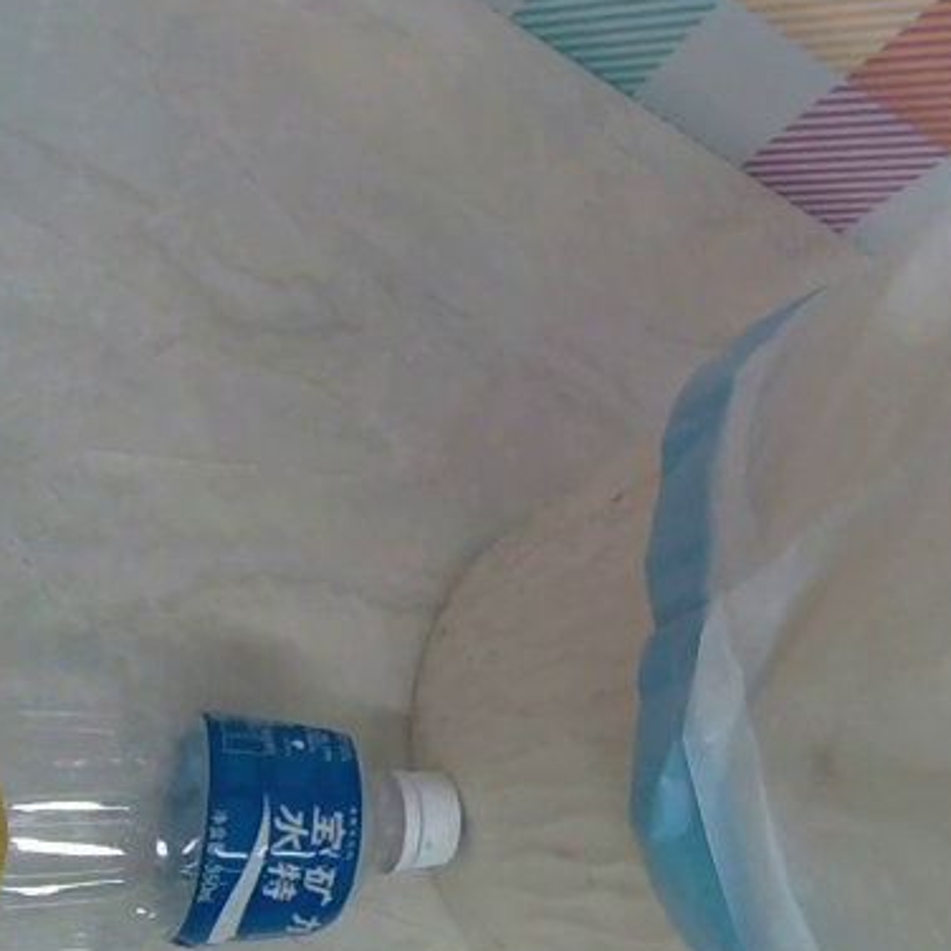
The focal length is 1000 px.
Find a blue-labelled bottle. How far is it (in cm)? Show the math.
Location: (213, 828)
Edges: (221, 714), (221, 942)
Apparent size = 942 - 714 = 228 px
Physical size ≈ 6.2 cm
Distance from the camera = focal length × physical size / apparent size = 1000 × 6.2 / 228 = 27.2 cm
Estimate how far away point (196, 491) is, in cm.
37.1
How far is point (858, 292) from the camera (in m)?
0.212
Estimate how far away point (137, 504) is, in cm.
35.9
